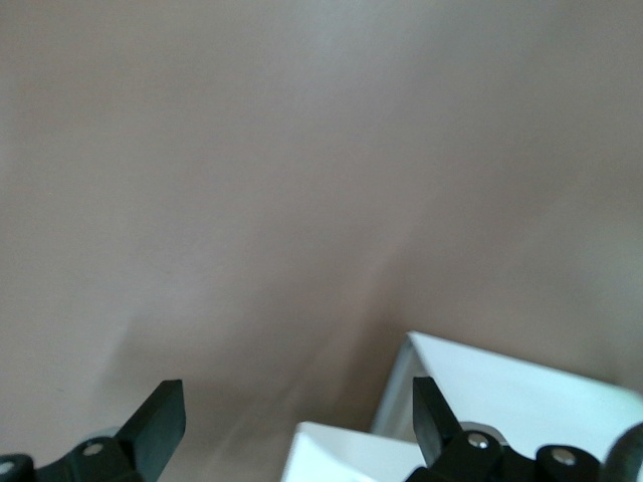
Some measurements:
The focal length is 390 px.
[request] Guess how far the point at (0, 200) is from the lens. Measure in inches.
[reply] 18.9 inches
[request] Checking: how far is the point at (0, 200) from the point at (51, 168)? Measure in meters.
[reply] 0.079 meters
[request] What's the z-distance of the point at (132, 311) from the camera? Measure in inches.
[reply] 20.5 inches
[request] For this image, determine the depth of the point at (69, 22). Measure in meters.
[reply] 0.433 meters
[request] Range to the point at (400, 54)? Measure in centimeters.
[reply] 44.9 centimeters
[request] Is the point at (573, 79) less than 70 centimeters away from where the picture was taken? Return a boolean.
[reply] true
